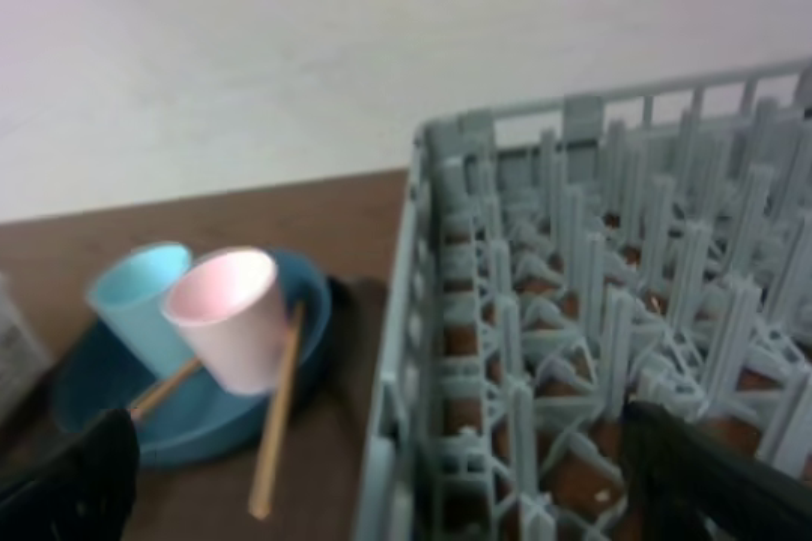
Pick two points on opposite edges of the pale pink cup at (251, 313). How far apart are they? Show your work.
Actual size ≈ 6.9 cm
Opposite edges: (197, 356), (281, 290)
Size in pixels = √((281 - 197)² + (356 - 290)²) = 107 px
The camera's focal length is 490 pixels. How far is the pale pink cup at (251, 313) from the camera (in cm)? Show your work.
Depth = focal length × actual size / size in pixels = 490 × 6.9 / 107 = 31.6 cm
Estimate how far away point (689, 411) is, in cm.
26.4
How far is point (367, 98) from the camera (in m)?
0.582
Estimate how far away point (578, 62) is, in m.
0.526
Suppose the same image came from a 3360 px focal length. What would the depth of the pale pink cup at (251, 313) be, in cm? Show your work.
Depth = focal length × actual size / size in pixels = 3360 × 6.9 / 107 = 216.7 cm
